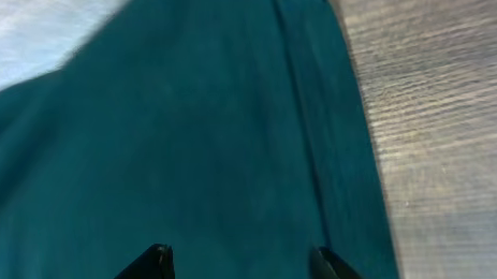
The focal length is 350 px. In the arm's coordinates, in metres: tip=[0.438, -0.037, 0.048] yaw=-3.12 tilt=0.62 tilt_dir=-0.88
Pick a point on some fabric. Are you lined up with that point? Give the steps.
Fabric: pixel (185, 144)
Where the gripper would land if lowered straight down: (294, 222)
Error right in the picture ~ -0.054 m
Error up in the picture ~ 0.032 m
Picture right, in the arm's axes = (cos(yaw), sin(yaw)) = (cos(-3.12), sin(-3.12)) = (-1.000, -0.022)
Picture up, in the arm's axes = (-sin(yaw), cos(yaw)) = (0.022, -1.000)
Move = error right * picture right + error up * picture up = -0.054 * (-1.000, -0.022) + 0.032 * (0.022, -1.000) = (0.055, -0.031) m
Goal = tip + move = (0.438, -0.037) + (0.055, -0.031) = (0.493, -0.068) m
Distance to move = sqrt(0.055**2 + (-0.031)**2) = 0.063 m
Lined up (within 0.02 m)? 0.063 >= 0.02, so no
